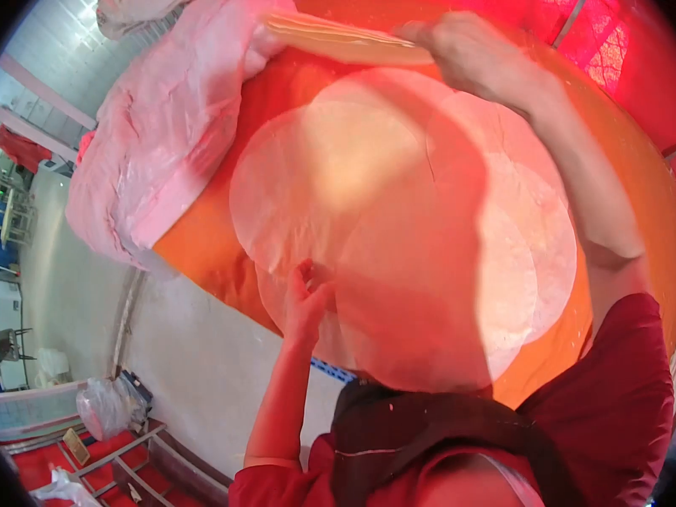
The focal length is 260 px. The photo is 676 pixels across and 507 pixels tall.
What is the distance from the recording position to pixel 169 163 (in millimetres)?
433

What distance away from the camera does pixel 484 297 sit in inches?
15.40

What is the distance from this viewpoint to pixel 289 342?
0.984 ft

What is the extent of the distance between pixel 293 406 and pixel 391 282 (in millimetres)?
242

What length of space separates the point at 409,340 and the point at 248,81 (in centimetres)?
65.6

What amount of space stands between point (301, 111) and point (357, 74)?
16.1 centimetres

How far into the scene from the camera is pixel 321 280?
0.417m

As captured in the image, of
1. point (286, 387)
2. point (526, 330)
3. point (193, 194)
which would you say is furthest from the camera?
point (193, 194)

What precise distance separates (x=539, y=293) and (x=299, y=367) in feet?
1.471

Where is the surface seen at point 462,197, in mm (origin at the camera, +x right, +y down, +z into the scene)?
(226, -103, 426)

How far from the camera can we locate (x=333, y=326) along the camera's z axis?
1.333 ft

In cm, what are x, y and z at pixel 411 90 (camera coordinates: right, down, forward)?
(15.9, -35.8, 47.0)

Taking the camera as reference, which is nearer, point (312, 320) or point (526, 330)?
point (312, 320)

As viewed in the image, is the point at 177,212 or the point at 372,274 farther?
the point at 177,212

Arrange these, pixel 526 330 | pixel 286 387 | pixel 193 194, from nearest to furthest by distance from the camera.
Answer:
pixel 286 387, pixel 526 330, pixel 193 194

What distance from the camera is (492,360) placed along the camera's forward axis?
0.375 meters

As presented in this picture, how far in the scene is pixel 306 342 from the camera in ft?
1.007

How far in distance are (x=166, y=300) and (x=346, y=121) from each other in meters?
1.391

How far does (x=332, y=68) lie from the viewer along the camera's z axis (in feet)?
1.605

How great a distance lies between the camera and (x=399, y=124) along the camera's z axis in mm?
458

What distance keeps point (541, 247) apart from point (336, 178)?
0.423 meters

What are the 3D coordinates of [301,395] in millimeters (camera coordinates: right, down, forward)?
(-51, 196, 318)
